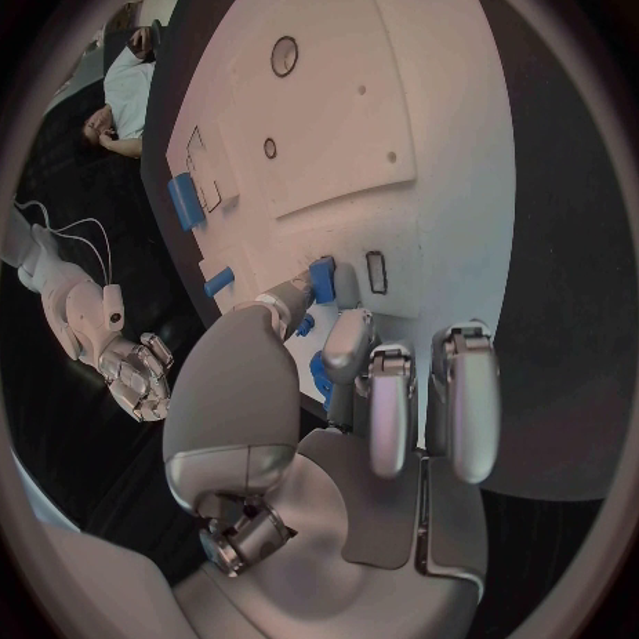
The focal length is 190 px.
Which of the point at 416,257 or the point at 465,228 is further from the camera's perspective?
the point at 416,257

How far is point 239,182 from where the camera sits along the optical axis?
153 mm

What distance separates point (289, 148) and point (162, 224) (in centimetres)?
54.7

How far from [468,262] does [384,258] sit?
49 mm

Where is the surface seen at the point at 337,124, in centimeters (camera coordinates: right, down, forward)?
(0.9, -8.3, 8.0)

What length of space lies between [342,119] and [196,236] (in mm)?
297

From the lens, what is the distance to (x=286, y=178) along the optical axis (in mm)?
115

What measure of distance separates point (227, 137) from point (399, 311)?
0.190 m

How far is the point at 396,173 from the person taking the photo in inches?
3.05

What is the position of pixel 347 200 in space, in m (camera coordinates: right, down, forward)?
(0.017, -0.060, 0.108)

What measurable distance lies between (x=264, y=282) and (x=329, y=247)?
110mm

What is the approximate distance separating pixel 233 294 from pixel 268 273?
0.086 metres

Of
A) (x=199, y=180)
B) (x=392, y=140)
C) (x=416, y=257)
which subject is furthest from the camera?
(x=199, y=180)

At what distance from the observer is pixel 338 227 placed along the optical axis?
0.114 metres

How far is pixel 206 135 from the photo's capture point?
12.1cm

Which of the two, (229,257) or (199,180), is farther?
(229,257)

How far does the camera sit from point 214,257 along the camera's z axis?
237 millimetres

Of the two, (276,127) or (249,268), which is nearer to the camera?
(276,127)

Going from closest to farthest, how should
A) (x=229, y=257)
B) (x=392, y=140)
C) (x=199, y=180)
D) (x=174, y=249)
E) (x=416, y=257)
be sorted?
(x=392, y=140)
(x=416, y=257)
(x=199, y=180)
(x=229, y=257)
(x=174, y=249)

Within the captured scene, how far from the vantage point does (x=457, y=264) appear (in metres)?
0.086

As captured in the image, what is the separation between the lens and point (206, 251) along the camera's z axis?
0.273 m

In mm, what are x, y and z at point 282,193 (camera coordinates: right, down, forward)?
(-27, -73, 124)

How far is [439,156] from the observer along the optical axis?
2.61 inches
